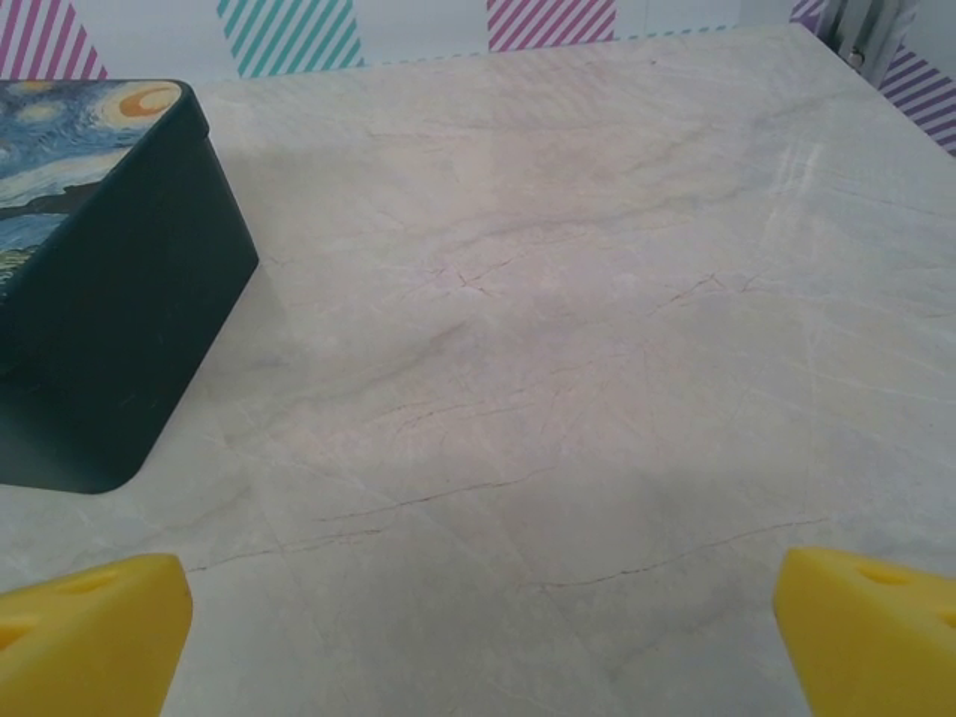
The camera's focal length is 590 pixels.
Is the gripper going to be short of the box lid even after moving 20 cm in the direction it points? Reply YES or NO. NO
What is the vertical displacement of the box lid from the gripper axis in the tool frame in centimetres? Use signs: + is down. -5.4
How far left or right of the fingertips is the box lid in centimetres? Use signs: + is left. 12.9
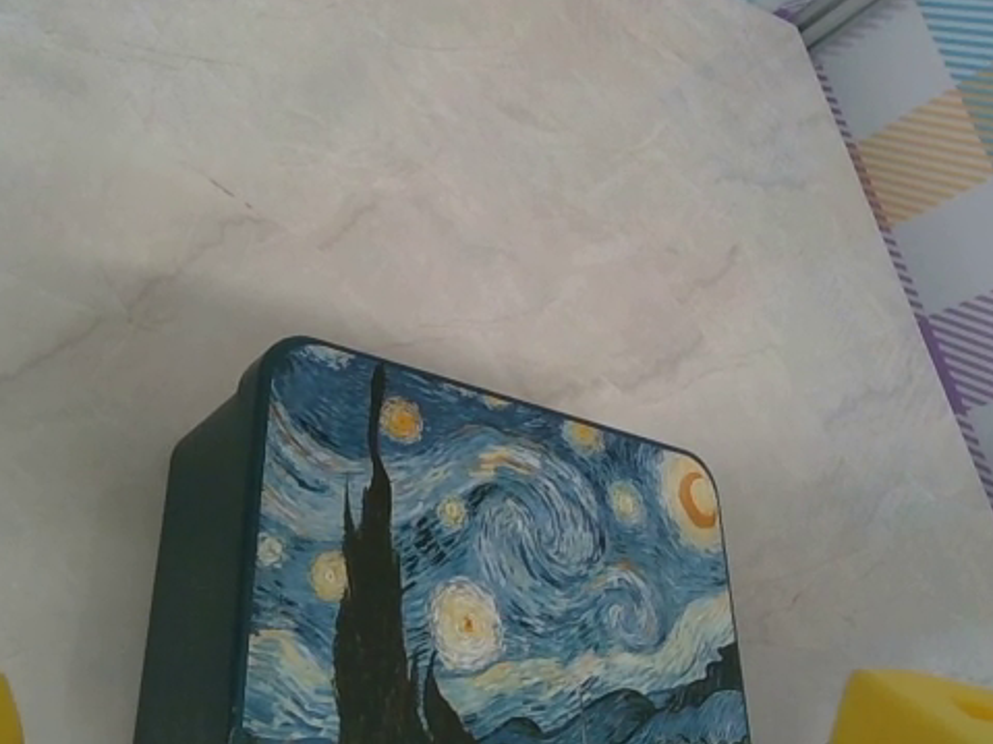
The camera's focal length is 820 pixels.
Is the gripper going to be short of the painted box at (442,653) even after moving 3.5 cm in the direction it points? Reply YES or NO. YES
How far left or right of the fingertips is the painted box in centimetres? Count left as positive. -0.5
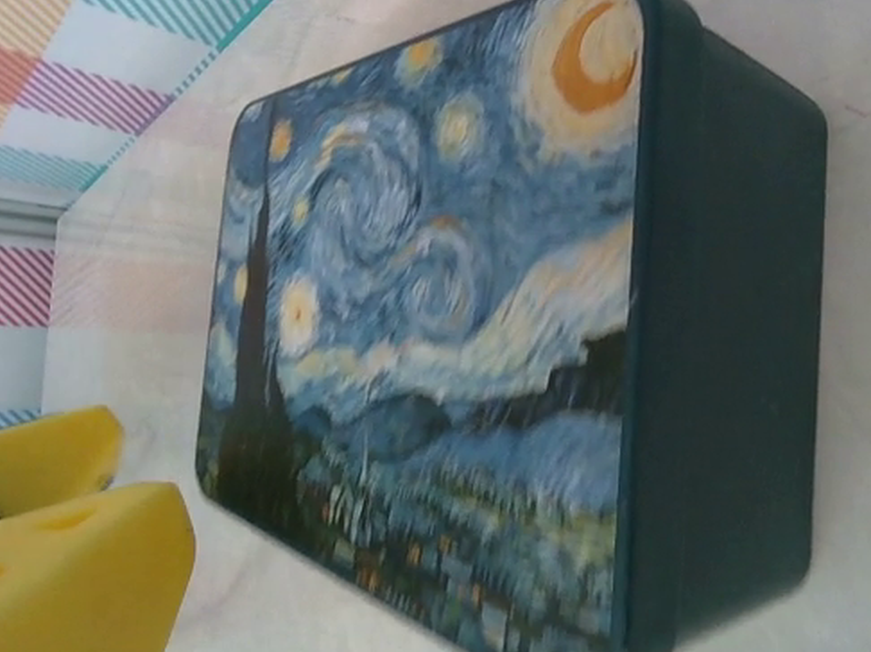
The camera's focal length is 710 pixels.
How far left or right of the fingertips is the painted box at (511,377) in centimetres? Use signs: + is left. 0.5
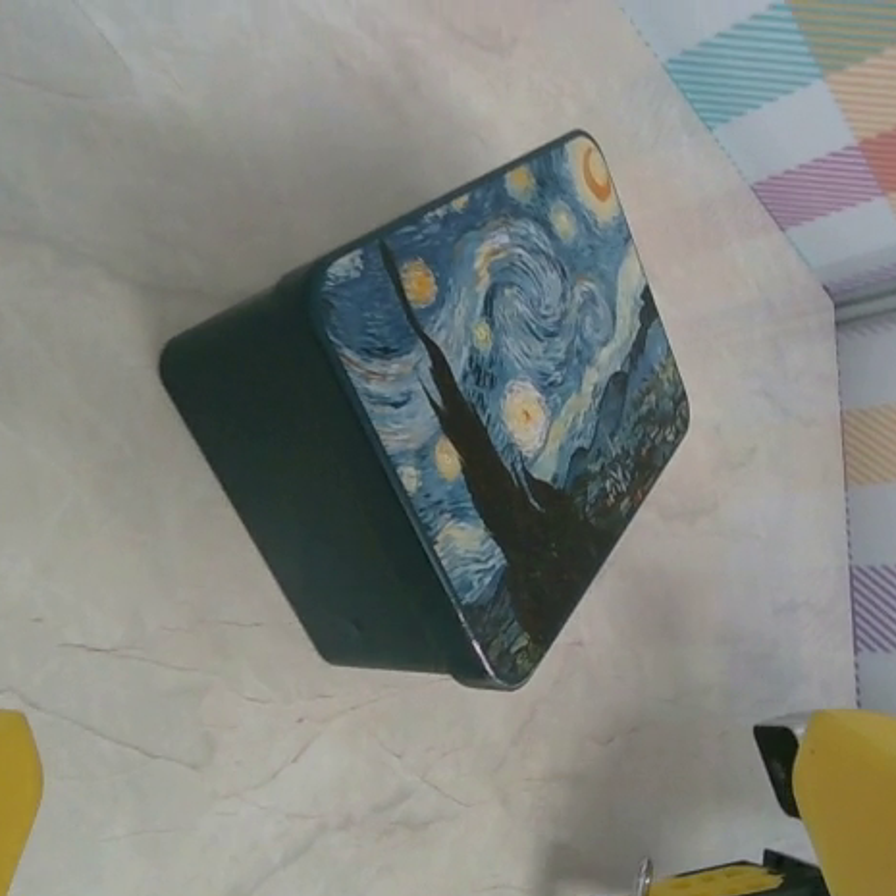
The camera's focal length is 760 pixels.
How far left or right of the fingertips is the lid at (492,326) in centimetres? Count left as positive. -2.4
